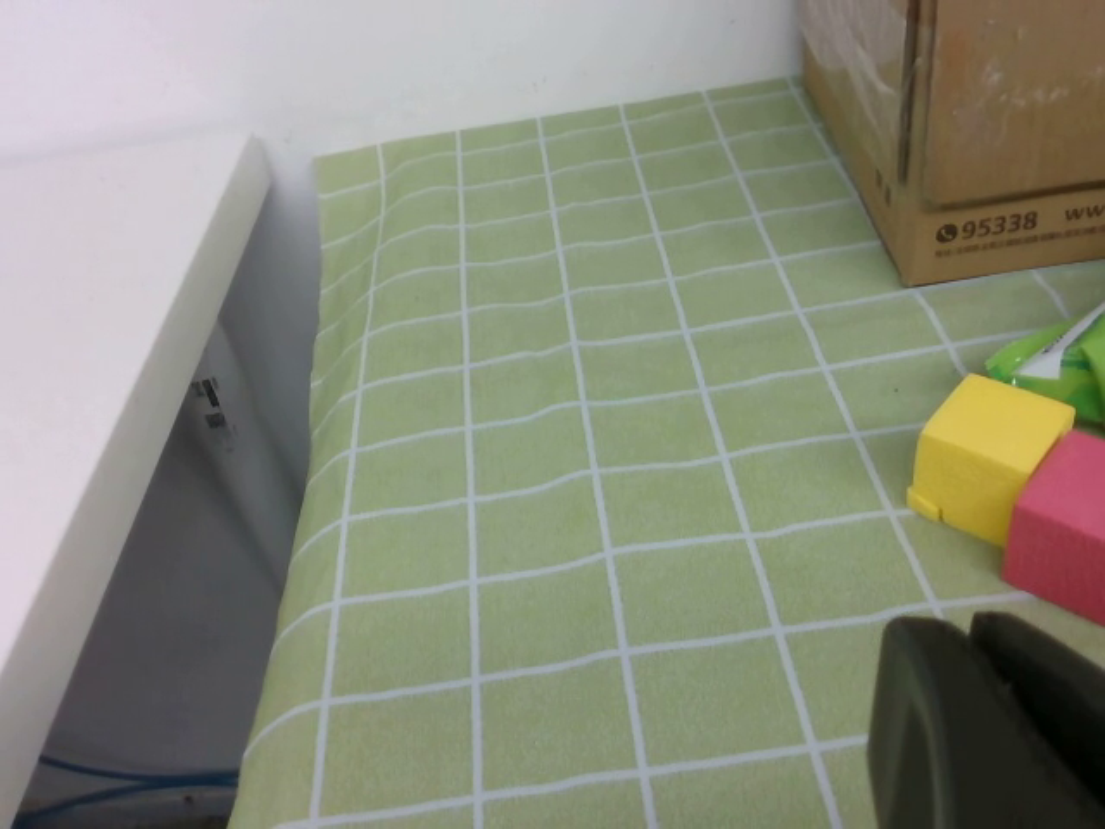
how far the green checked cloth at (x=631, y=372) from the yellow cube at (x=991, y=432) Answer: 15.6 cm
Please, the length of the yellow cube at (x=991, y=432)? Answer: 5.1 cm
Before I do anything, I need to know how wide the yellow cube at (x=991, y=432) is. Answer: 3.5 cm
